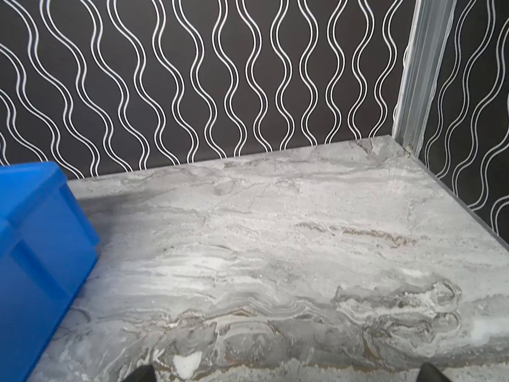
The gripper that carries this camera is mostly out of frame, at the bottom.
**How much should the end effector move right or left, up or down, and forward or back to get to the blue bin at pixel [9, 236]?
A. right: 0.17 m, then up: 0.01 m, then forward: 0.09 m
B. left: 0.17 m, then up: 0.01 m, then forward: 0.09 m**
B

